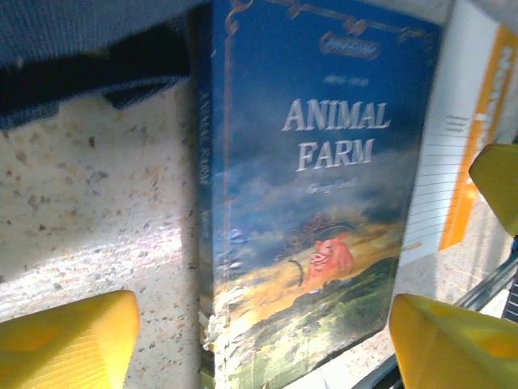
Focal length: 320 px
pre-approach fingertip alignment for the book near x=313, y=88 - right: 2 centimetres, up: 5 centimetres
